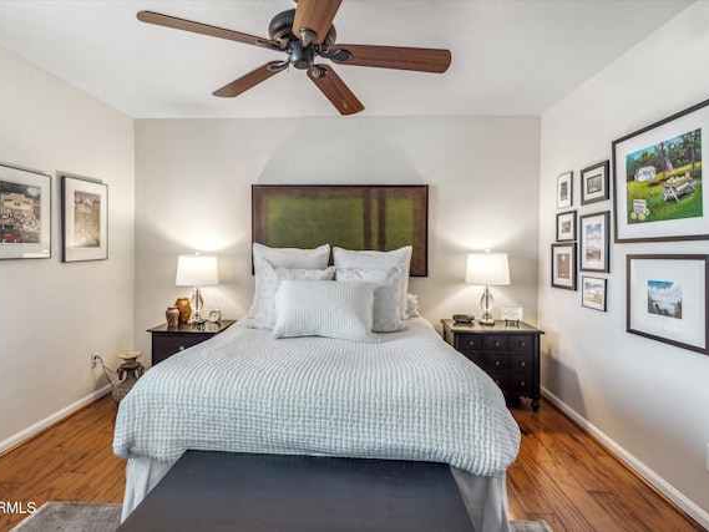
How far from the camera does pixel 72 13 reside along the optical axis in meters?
1.98

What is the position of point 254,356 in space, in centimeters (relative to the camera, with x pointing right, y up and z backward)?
(-51, -46, -187)

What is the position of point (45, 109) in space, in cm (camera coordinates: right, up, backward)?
(-223, 113, -262)

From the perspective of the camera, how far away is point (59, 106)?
274 centimetres

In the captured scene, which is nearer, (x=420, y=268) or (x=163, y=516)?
(x=163, y=516)

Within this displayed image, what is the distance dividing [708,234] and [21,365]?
4074mm

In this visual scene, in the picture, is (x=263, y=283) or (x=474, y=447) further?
(x=263, y=283)

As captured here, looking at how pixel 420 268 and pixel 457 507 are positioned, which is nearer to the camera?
pixel 457 507

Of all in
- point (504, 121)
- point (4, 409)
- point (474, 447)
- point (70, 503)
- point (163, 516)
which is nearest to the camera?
point (163, 516)

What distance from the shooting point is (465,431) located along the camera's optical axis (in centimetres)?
148

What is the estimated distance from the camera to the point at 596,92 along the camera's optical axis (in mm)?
2724

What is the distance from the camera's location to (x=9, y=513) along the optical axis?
1794mm

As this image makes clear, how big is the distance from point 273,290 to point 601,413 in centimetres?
245

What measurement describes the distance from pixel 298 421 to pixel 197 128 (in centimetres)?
313

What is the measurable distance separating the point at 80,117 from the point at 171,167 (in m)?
0.80

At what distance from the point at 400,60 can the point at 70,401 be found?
3413 mm

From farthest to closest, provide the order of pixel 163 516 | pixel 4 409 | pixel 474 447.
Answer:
pixel 4 409, pixel 474 447, pixel 163 516

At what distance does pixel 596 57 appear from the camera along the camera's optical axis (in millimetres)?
2492

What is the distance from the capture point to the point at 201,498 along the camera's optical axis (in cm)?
129

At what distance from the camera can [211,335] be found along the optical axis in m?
3.00

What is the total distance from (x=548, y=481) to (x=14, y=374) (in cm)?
342

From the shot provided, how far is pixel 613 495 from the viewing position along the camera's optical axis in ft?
6.78

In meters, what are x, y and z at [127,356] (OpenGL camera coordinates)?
(-1.89, -0.75, -3.05)
